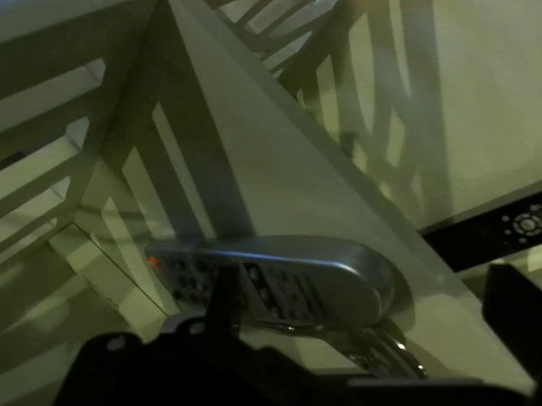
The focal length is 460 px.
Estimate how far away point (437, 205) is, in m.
0.535
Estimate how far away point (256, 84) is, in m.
0.182
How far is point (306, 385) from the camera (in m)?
0.088
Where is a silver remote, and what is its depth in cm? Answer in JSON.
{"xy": [321, 281], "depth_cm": 19.0}
